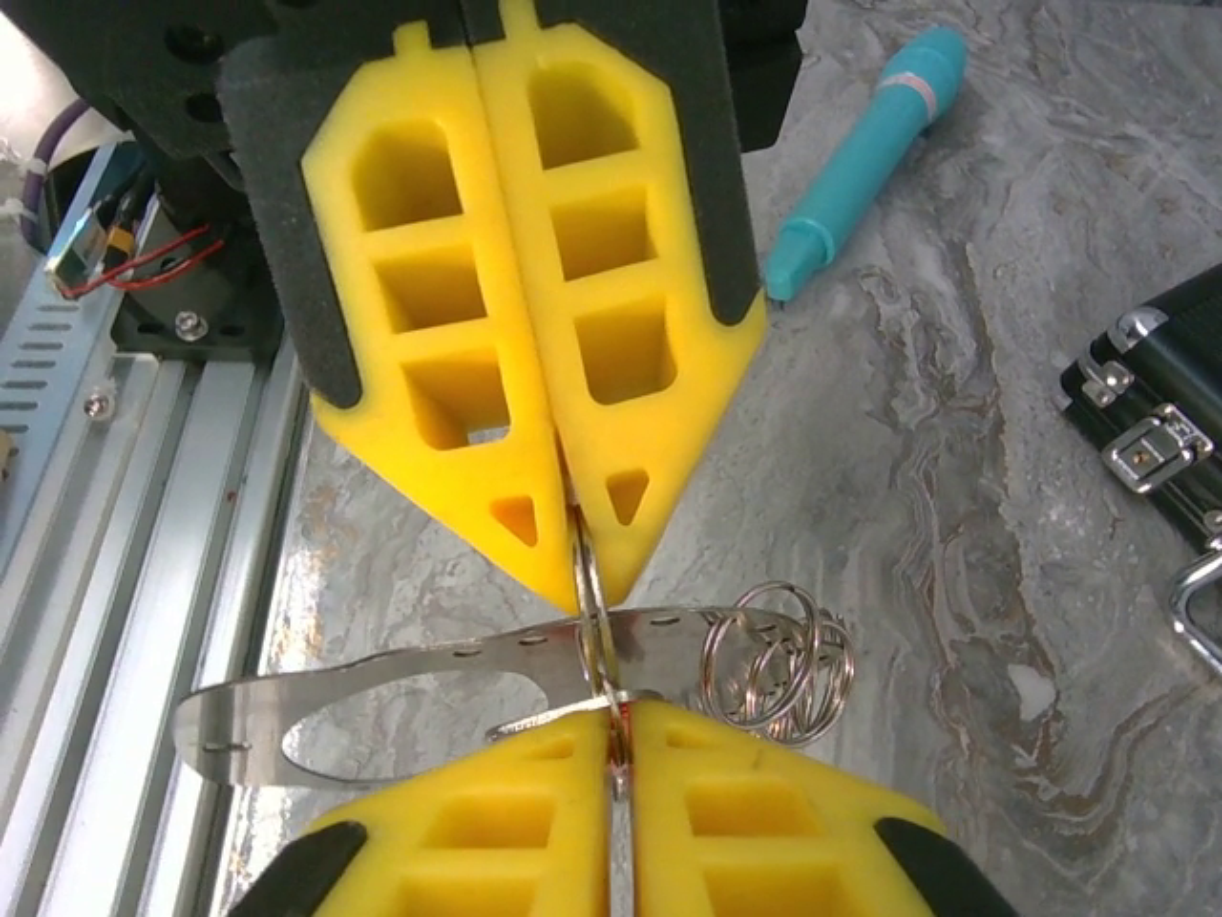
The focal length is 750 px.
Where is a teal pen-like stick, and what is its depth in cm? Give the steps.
Position in the image: (923, 77)
Edges: (838, 147), (887, 180)
Size in pixels = √((887 - 838)² + (180 - 147)²) = 59 px
Actual size ≈ 3.3 cm
Depth = focal length · actual size / size in pixels = 750 · 3.3 / 59 = 41.9 cm
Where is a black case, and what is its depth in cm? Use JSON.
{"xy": [1142, 390], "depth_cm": 31.3}
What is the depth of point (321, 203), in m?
0.08
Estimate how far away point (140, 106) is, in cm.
9.5
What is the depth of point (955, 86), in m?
0.45
